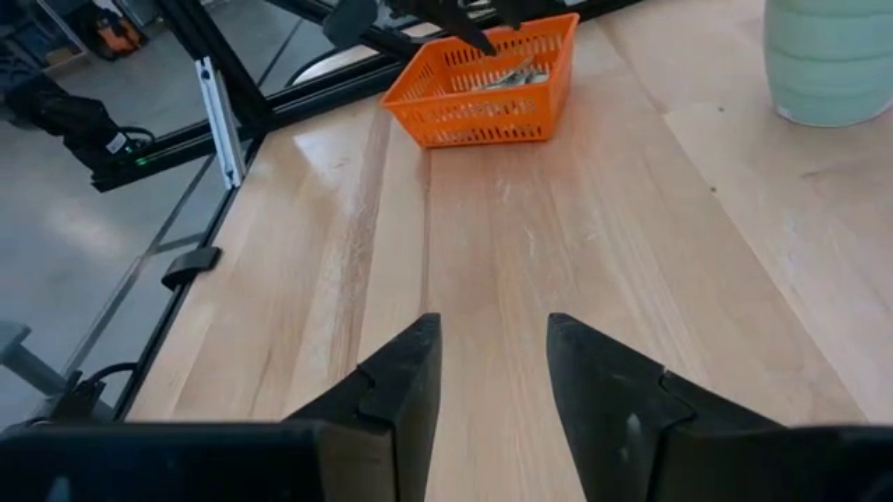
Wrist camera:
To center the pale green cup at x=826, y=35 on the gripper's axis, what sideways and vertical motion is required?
Right by 18.7 centimetres, up by 8.0 centimetres
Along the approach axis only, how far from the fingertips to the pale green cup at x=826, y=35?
16.4 centimetres
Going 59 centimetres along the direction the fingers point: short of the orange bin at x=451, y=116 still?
No
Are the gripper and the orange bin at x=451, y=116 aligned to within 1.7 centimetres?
No
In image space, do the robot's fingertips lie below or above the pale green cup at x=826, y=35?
Below
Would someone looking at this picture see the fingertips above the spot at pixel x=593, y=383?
Yes
